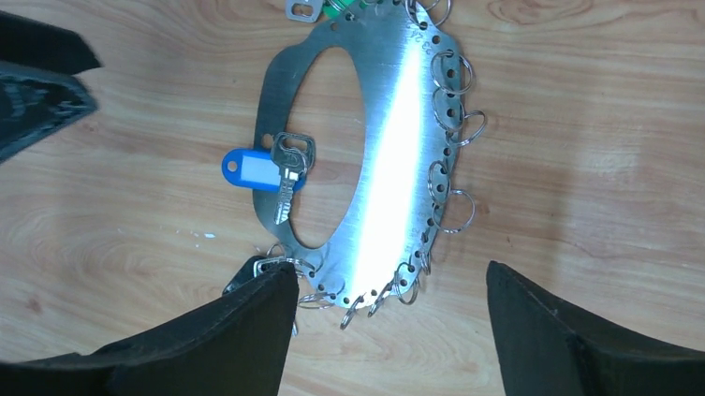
**Question:** Which way should the end effector shift to line up with the silver key at pixel (293,159), left or right?
A: right
B: left
**Answer:** B: left

**Question:** Measured only along the gripper's pointing direction, how far away from the fingertips is the silver key at pixel (293,159)?
A: 28 millimeters
B: 174 millimeters
C: 51 millimeters
D: 94 millimeters
**Answer:** D: 94 millimeters

**Question:** Must the end effector translate rightward to align with the blue tag?
A: Yes
B: No
**Answer:** B: No

**Question:** tcp to the blue tag along the approach axis, how far
A: 45 millimeters
B: 91 millimeters
**Answer:** B: 91 millimeters

